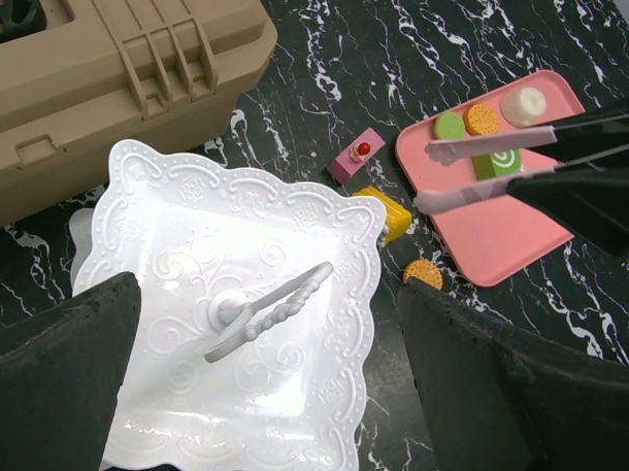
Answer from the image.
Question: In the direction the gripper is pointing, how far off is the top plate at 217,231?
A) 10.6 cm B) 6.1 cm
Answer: B) 6.1 cm

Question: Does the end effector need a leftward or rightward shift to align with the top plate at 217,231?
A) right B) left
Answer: B) left

